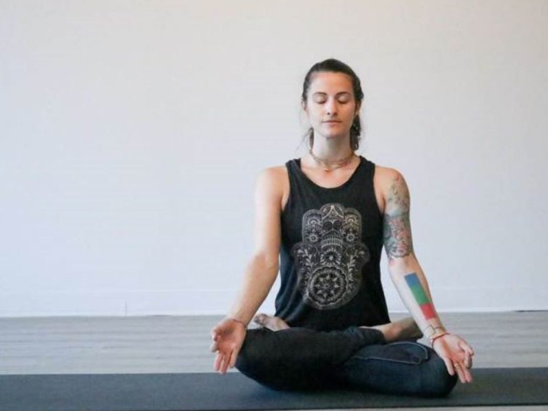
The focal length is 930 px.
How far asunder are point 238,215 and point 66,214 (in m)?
0.90

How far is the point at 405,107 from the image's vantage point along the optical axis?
4807 millimetres

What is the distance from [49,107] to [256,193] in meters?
2.36

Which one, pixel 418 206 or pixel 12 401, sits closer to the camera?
pixel 12 401

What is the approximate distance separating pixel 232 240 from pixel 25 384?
2.12 m

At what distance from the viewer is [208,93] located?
483 cm

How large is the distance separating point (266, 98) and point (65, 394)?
2.47 m

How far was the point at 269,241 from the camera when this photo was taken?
2736mm

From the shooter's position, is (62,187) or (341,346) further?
(62,187)

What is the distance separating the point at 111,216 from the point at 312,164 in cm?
223

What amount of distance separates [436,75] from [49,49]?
2000mm

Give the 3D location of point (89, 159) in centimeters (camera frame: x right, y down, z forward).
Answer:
(-96, -24, 486)

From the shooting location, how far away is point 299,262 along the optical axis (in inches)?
109

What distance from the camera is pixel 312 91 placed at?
276 cm

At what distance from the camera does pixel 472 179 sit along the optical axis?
4.80m

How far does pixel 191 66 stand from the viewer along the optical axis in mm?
4834

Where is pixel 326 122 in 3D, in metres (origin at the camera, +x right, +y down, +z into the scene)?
(0.15, -0.24, 2.73)

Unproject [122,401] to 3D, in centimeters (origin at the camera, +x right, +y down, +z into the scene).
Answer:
(-42, 54, 257)

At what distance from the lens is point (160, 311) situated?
15.9 feet

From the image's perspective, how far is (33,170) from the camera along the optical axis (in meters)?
4.88

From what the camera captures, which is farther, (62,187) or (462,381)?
(62,187)
